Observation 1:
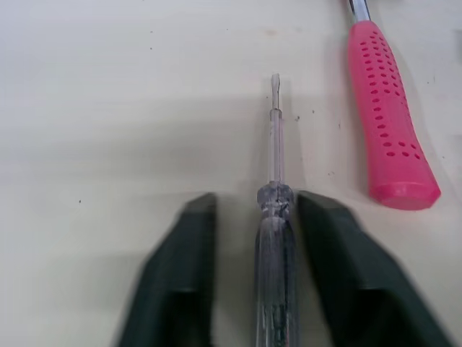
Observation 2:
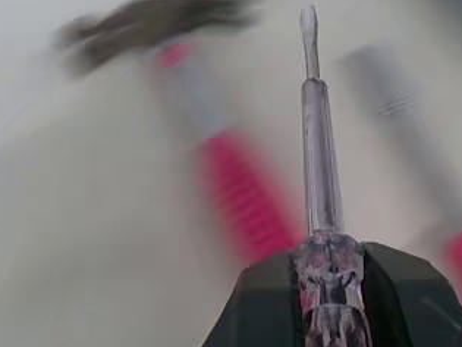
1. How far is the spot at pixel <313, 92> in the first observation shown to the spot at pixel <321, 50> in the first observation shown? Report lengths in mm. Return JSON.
{"answer_mm": 30}
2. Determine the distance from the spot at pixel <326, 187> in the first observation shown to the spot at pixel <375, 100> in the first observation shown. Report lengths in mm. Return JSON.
{"answer_mm": 42}
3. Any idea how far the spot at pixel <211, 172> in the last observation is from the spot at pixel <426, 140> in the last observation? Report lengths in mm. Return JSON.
{"answer_mm": 75}
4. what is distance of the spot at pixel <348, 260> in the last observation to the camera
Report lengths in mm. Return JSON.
{"answer_mm": 90}
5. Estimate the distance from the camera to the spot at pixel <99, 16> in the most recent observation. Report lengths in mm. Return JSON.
{"answer_mm": 246}
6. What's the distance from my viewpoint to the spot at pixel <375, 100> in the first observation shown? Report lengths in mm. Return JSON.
{"answer_mm": 112}
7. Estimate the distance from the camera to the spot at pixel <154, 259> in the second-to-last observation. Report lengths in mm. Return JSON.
{"answer_mm": 67}
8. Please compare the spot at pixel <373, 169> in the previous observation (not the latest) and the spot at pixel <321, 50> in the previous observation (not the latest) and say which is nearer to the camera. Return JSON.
{"answer": "spot at pixel <373, 169> in the previous observation (not the latest)"}
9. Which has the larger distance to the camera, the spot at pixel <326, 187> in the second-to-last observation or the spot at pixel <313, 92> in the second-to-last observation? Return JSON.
{"answer": "spot at pixel <313, 92> in the second-to-last observation"}
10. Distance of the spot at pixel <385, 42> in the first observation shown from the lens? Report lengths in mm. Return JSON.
{"answer_mm": 131}
